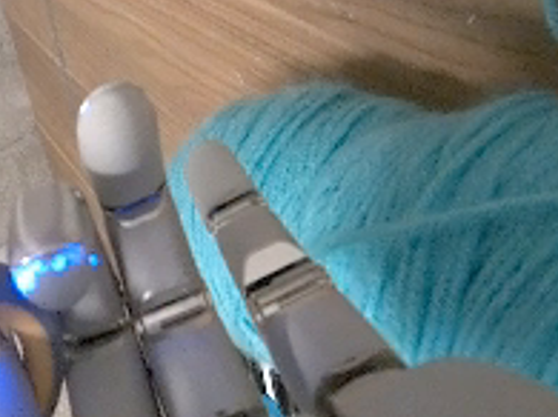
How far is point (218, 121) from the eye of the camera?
0.990 feet

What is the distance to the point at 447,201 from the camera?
18.4cm

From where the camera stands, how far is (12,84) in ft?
2.960

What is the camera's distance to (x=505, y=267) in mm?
165

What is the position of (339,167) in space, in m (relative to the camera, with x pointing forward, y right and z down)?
(0.230, 0.016, -0.011)

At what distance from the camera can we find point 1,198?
3.180ft

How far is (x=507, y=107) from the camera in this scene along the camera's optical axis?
201 millimetres

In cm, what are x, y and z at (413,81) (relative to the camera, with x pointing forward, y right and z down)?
(30.0, 4.7, -4.5)

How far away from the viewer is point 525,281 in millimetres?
159

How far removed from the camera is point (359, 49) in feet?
1.043

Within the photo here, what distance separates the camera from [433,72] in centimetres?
29.0

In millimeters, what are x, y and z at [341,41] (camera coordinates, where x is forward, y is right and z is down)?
(324, 22, -66)
